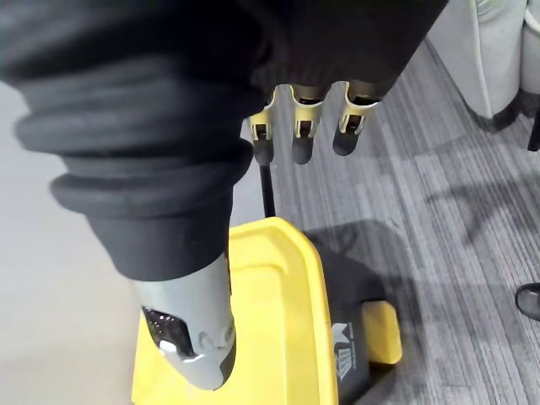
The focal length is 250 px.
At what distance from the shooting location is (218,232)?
0.060 m

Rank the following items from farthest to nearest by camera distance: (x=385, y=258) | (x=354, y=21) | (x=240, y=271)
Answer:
(x=385, y=258)
(x=240, y=271)
(x=354, y=21)

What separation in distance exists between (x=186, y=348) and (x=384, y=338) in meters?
0.577

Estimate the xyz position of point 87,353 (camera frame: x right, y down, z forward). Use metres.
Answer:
(-0.263, 0.216, 0.380)

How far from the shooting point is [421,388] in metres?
0.498

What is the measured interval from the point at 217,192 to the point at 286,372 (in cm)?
25.5

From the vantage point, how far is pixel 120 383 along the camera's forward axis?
39.8 centimetres

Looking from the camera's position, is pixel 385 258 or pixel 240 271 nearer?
pixel 240 271

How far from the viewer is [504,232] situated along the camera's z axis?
48.2 cm

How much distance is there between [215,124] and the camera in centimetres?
4.7

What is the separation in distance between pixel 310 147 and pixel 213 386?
0.140 metres

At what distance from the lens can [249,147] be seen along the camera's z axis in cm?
6.1

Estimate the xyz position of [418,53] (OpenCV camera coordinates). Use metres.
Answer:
(0.412, -0.413, 0.667)

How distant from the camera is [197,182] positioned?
5.0 cm

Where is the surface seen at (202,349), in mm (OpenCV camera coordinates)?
(-17, 40, 73)

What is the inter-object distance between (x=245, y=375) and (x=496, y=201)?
0.570 meters

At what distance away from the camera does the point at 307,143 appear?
0.165m

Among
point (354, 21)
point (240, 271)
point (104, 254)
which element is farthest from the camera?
point (104, 254)

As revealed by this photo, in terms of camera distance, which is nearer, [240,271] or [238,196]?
[240,271]

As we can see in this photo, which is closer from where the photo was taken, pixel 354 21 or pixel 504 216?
pixel 354 21

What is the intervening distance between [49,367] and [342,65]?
49.0 centimetres

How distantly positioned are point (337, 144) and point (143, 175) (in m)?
0.146

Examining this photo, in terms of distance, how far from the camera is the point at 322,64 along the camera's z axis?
0.213ft
